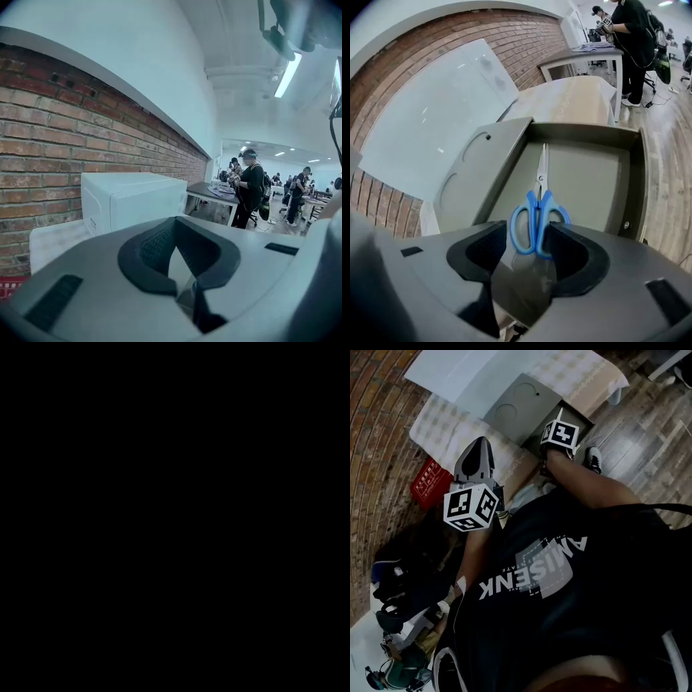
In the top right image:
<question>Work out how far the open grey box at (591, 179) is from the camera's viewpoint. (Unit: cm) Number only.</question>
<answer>9.8</answer>
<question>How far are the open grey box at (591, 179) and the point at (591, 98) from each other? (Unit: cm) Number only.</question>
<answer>20.1</answer>
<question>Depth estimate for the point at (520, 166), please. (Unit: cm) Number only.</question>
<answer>15.6</answer>
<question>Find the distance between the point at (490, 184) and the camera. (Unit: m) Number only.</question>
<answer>0.125</answer>
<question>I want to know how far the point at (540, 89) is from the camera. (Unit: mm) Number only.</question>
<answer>298</answer>
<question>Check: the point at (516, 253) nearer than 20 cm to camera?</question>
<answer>Yes</answer>
